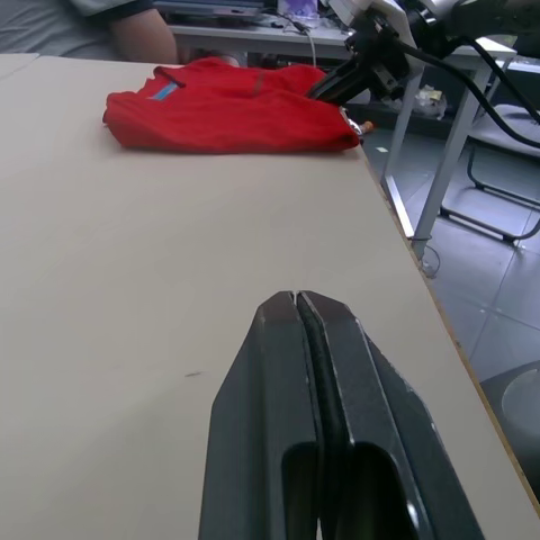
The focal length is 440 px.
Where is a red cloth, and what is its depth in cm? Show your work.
Position in the image: (208, 106)
Endpoints: (107, 105), (335, 105)
Size in pixels = 335 - 107 = 228 px
True size ≈ 19.7 cm
Distance = focal length × true size / size in pixels = 440 × 19.7 / 228 = 38.0 cm
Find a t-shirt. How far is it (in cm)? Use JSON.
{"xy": [46, 27], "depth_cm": 84.6}
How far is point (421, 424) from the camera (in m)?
0.062
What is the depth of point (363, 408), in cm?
6.1
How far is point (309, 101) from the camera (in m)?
0.396
